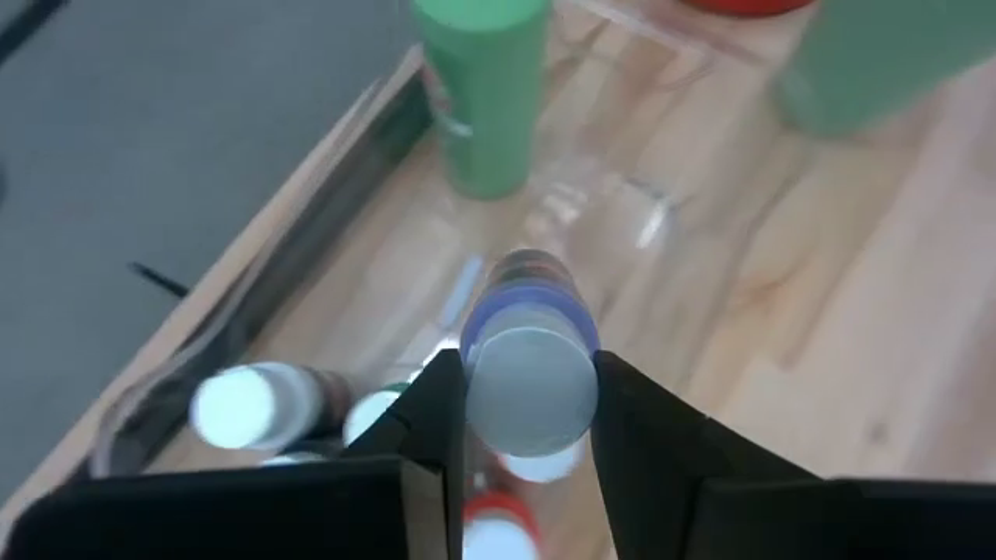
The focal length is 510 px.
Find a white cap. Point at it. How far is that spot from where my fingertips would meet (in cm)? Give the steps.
Where the fingertips would meet: pixel (548, 374), depth: about 11.0 cm
White cap: pixel (531, 367), depth: about 9.2 cm
Forward = object depth - fingertip depth = 9.2 - 11.0 = -1.8 cm
Right of the fingertips: about -0.5 cm
Down from the fingertips: about -0.4 cm
Total distance = sqrt(forward^2 + right^2 + down^2) = sqrt((-1.8)^2 + (-0.5)^2 + (-0.4)^2) = 1.9 cm
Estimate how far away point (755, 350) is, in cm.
27.4
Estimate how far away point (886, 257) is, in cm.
28.7
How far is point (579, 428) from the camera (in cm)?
9.3
